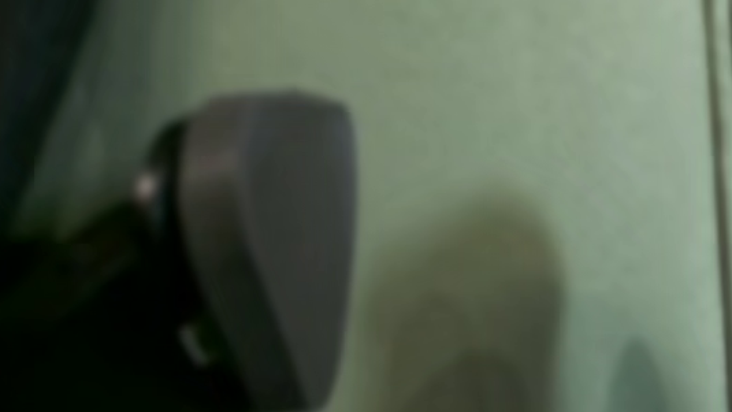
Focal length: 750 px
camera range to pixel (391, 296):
0.15 m
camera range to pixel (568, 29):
0.16 m
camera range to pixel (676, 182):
0.15 m
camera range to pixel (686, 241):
0.15 m
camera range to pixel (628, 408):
0.14 m
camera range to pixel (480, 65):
0.16 m
